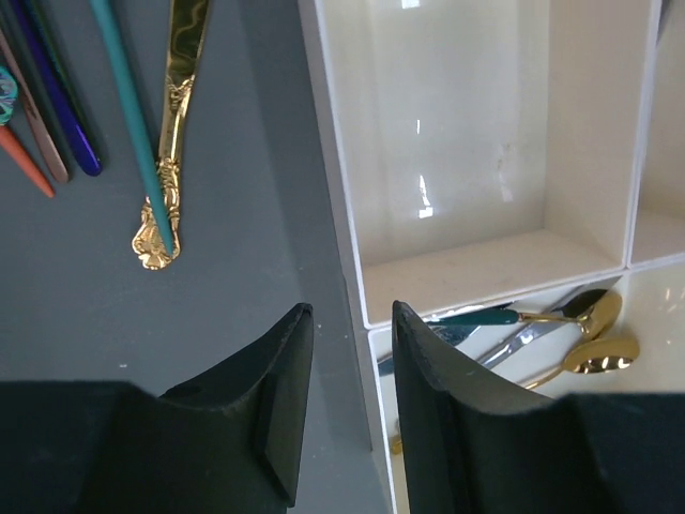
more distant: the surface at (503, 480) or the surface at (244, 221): the surface at (244, 221)
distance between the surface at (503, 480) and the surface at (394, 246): 9 inches
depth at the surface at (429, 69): 9 inches
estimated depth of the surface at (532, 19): 9 inches
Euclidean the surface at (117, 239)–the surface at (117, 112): 3 inches
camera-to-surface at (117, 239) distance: 9 inches
